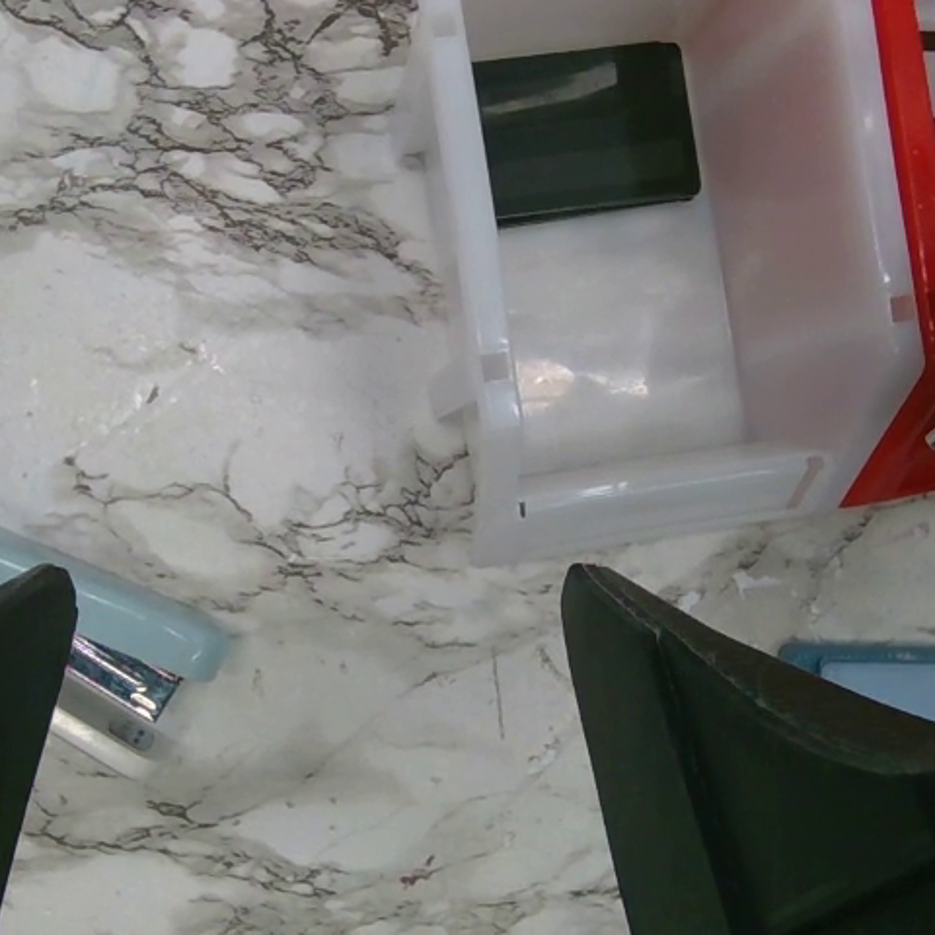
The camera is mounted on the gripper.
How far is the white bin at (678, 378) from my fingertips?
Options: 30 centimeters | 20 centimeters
20 centimeters
